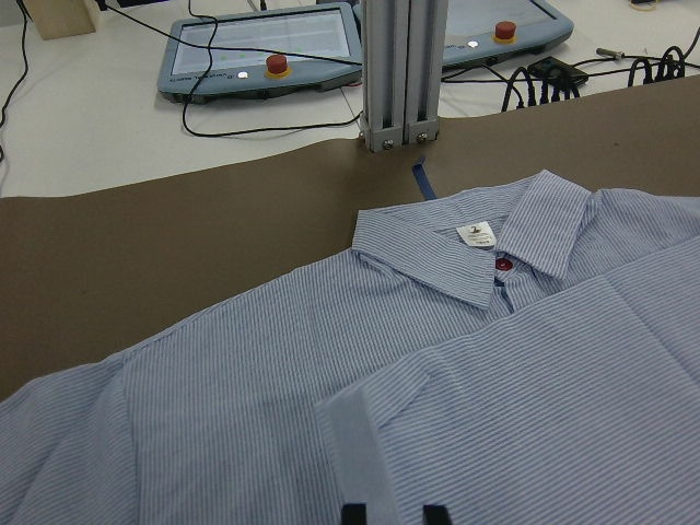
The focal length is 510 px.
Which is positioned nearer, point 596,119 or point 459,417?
point 459,417

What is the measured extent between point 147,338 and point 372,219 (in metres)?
0.187

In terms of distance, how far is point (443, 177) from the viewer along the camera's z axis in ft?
1.438

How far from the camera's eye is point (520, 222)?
388 mm

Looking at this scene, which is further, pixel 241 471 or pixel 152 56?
pixel 152 56

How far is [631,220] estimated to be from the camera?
0.392 meters

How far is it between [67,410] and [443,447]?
225 mm

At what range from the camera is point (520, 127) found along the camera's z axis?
0.482m

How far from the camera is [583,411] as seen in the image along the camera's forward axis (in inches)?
11.60

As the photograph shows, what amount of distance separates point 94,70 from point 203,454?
2.437ft

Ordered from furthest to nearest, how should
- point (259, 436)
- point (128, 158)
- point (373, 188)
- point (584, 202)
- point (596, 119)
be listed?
point (128, 158), point (596, 119), point (373, 188), point (584, 202), point (259, 436)

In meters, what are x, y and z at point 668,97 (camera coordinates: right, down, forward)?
(0.317, -0.163, 0.503)

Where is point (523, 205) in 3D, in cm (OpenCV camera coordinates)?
(13.5, -4.4, 39.6)

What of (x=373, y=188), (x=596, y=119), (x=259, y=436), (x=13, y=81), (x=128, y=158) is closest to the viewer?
(x=259, y=436)

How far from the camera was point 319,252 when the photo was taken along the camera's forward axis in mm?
388

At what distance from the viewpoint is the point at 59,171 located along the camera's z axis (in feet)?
2.108

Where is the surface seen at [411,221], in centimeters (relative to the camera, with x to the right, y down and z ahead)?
(4.8, -3.1, 40.4)

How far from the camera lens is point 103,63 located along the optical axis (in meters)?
0.824

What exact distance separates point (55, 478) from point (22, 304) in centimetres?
14.5

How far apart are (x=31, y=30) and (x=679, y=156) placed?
1.049 metres

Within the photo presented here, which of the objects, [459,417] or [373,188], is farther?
[373,188]

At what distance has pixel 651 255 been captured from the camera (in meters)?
0.369

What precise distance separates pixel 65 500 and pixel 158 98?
611 mm
